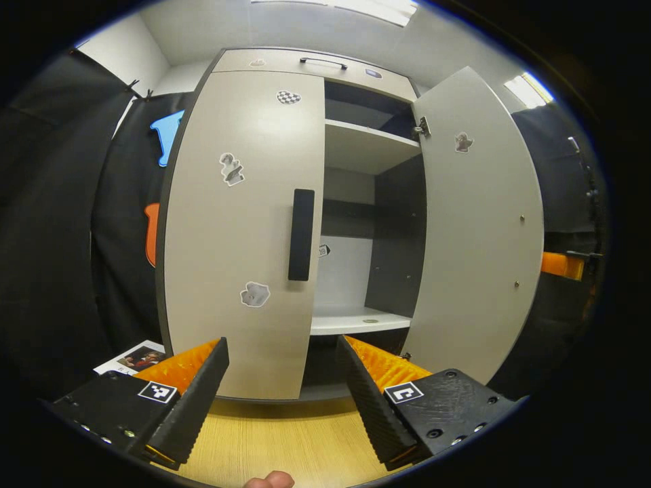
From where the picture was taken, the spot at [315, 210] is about 31.0 centimetres away.
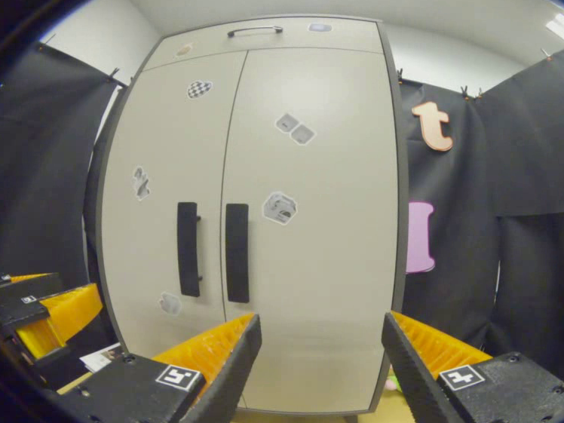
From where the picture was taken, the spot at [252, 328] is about 13.3 centimetres away.
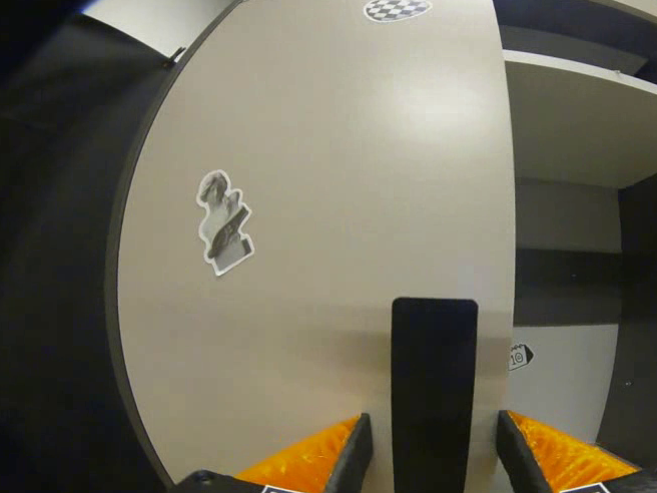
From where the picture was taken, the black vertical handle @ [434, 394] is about 9.4 centimetres away.
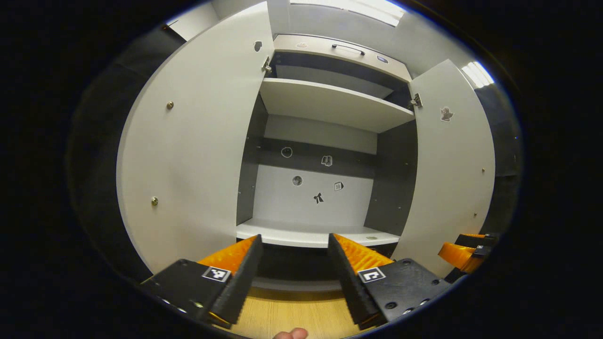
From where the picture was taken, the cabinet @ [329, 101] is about 34.8 centimetres away.
